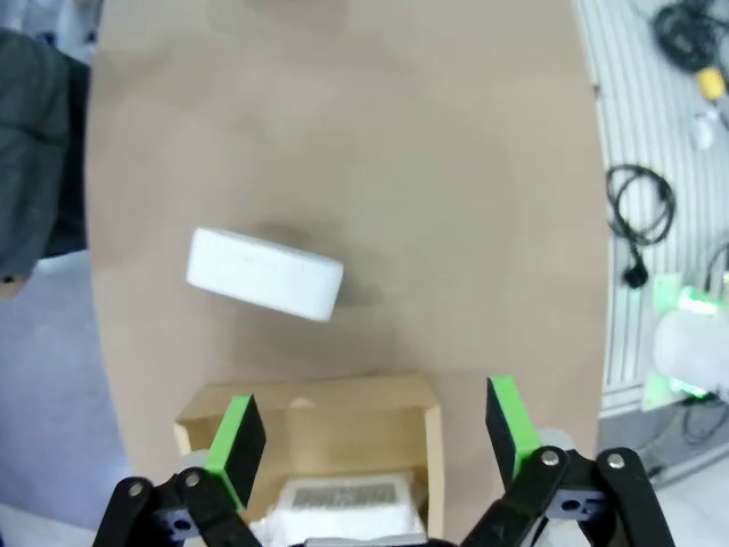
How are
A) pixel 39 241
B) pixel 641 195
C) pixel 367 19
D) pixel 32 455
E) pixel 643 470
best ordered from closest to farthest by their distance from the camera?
pixel 643 470 → pixel 367 19 → pixel 39 241 → pixel 641 195 → pixel 32 455

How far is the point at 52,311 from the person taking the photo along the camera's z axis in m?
1.330

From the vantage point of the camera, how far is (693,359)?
491 mm

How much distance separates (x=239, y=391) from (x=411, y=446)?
0.198m

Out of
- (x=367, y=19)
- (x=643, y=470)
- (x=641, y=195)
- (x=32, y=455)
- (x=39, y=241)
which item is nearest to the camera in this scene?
(x=643, y=470)

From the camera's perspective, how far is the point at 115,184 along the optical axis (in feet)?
1.282

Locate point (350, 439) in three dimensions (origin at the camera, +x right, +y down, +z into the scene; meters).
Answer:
(-0.019, 0.176, 0.435)

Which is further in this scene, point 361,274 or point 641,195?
point 641,195

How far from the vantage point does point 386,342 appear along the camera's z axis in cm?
42.6

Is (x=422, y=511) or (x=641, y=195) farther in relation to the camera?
(x=641, y=195)

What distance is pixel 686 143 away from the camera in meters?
0.555

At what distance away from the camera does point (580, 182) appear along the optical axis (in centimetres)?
41.8

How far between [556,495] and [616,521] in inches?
0.69

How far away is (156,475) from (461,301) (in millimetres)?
427

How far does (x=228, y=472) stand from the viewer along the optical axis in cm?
10.4

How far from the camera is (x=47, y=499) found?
1.426 m

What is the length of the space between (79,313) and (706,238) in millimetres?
1917

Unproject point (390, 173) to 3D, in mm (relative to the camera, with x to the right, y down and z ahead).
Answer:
(23, -107, 407)

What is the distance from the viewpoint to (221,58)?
15.04 inches

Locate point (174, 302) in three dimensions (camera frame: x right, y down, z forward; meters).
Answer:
(-0.206, 0.024, 0.410)

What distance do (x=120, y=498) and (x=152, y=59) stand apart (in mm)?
460

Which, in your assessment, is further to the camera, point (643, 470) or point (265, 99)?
point (265, 99)

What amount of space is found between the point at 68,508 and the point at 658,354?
2.373 meters
